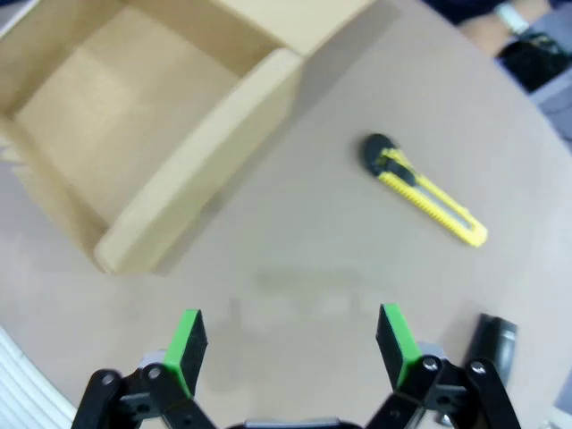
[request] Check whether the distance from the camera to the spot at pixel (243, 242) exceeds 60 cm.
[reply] no
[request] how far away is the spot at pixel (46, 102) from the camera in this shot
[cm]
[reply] roughly 24.6 cm
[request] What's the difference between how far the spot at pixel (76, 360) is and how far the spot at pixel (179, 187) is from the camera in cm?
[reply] roughly 5.4 cm
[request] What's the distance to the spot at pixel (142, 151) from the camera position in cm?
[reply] roughly 25.4 cm
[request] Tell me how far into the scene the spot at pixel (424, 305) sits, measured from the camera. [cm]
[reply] roughly 26.6 cm
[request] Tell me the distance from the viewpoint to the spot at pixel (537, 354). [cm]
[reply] roughly 27.6 cm
